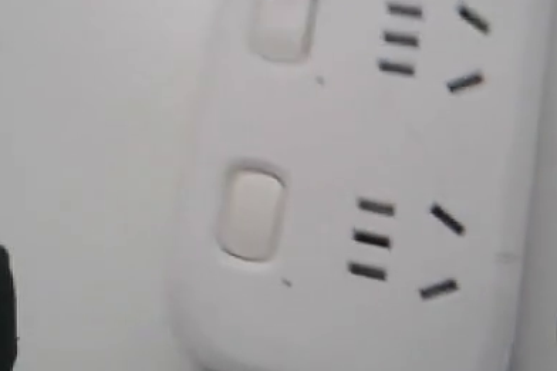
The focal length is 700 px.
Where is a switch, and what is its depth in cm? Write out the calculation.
Position in the image: (250, 212)
Edge pixels: (241, 257), (260, 171)
Size in the image = √((260 − 241)² + (257 − 171)²) = 88 px
True size ≈ 1.9 cm
Distance from the camera = focal length × true size ÷ size in the image = 700 × 1.9 ÷ 88 = 15.1 cm
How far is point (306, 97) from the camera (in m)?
0.15
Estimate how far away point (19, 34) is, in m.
0.20
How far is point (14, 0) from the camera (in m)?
0.20
